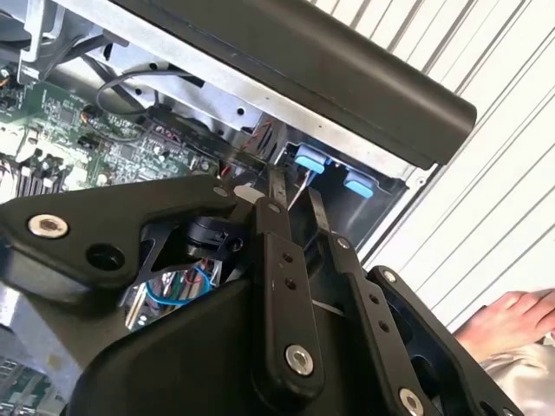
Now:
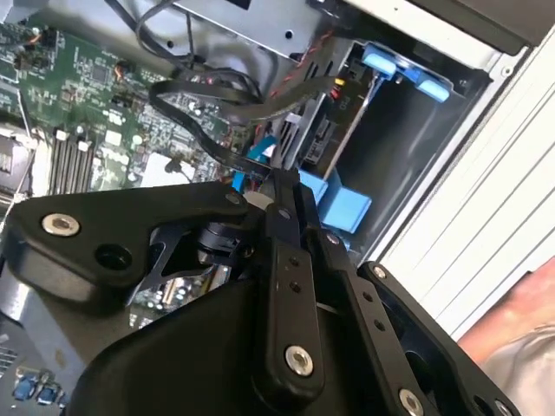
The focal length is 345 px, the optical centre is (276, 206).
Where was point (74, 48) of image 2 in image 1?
[42, 90]
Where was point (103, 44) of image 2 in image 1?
[72, 88]
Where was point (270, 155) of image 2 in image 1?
hidden
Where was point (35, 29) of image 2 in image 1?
[5, 71]
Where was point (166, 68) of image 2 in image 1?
[132, 116]
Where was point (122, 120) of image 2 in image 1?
[88, 158]
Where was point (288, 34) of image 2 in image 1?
[240, 110]
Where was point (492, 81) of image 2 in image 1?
[408, 188]
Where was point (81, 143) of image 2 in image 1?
[45, 179]
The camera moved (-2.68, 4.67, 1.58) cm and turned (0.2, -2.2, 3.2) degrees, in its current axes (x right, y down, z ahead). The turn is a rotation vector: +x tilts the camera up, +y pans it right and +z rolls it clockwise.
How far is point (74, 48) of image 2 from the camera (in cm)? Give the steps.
In image 1: (42, 90)
Lens distortion: small
Without the rotation = (42, 90) rotated by (-0.2, 2.2, -3.2) degrees = (55, 107)
Disparity in y = 107 - 48 = 59 px
Pixels from centre = 107 - 206 = -99 px
Depth = (focal length * move down - pixels from centre * move ahead) / disparity = (345 * 4.67 - (-99) * 1.58) / 59 = (1611.15 - (-156.42)) / 59 = 1767.57 / 59 = 30.0 cm
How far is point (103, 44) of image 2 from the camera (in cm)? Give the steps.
In image 1: (72, 88)
Lens distortion: small
Without the rotation = (72, 88) rotated by (-0.2, 2.2, -3.2) degrees = (84, 103)
Disparity in y = 103 - 44 = 59 px
Pixels from centre = 103 - 206 = -103 px
Depth = (focal length * move down - pixels from centre * move ahead) / disparity = (345 * 4.67 - (-103) * 1.58) / 59 = (1611.15 - (-162.74)) / 59 = 1773.89 / 59 = 30.1 cm
